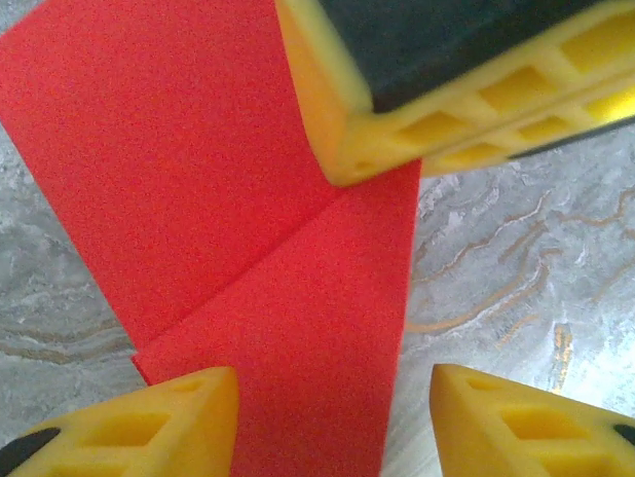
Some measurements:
distance camera to the paper at [199, 176]: 5.4 inches
est. distance the surface at [513, 391] to the paper at [199, 176]: 4.4 inches
estimated depth of the surface at [513, 391]: 2.9 inches
camera range to the surface at [506, 180]: 5.7 inches
the surface at [25, 101] camera range: 5.8 inches
depth reading for the surface at [26, 147]: 5.8 inches
